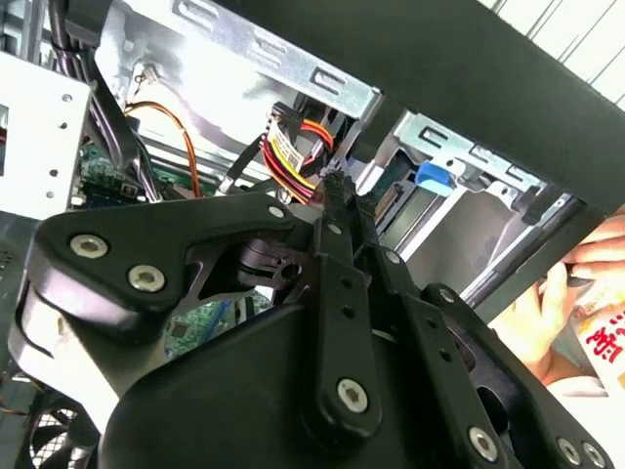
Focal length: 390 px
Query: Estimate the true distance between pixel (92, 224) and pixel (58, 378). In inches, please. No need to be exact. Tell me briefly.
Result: roughly 1 inch
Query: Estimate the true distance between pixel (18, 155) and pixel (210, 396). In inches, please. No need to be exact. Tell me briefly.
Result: roughly 5 inches
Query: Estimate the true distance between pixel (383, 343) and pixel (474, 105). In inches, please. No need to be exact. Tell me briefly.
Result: roughly 4 inches
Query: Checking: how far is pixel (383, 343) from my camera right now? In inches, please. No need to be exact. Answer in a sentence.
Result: It's 4 inches away.
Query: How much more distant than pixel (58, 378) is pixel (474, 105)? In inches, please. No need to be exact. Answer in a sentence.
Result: My estimate is 3 inches.
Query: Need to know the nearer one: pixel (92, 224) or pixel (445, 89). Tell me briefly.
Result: pixel (92, 224)
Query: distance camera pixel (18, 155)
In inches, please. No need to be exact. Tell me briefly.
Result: Looks like 5 inches.
